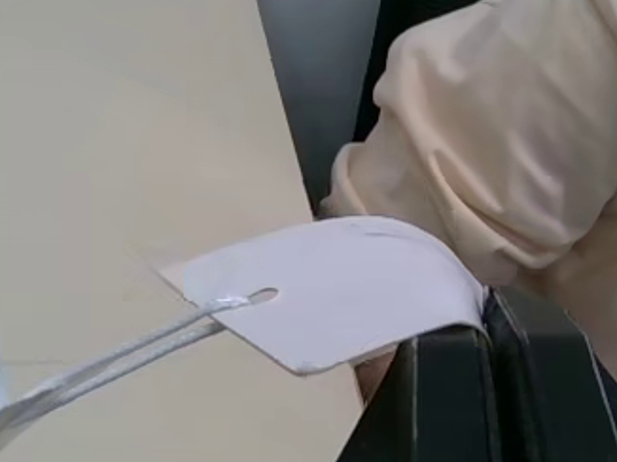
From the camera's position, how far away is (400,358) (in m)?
0.074

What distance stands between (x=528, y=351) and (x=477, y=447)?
13mm

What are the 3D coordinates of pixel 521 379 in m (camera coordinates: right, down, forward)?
(0.020, 0.014, 0.068)

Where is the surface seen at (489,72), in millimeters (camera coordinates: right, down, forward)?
(98, -86, 401)

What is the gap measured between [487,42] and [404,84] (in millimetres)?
54

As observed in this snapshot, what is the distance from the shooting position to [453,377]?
69 millimetres

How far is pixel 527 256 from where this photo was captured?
427 mm

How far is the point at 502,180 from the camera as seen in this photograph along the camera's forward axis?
40.8 centimetres

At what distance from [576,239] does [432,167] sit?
10.3cm

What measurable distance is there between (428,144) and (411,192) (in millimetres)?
32

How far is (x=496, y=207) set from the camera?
411 millimetres

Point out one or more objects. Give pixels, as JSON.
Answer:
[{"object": "white paper tag", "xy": [334, 288]}]

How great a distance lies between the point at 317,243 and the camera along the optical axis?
10.3cm

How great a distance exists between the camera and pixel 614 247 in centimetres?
44.7

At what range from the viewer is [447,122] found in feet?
1.372
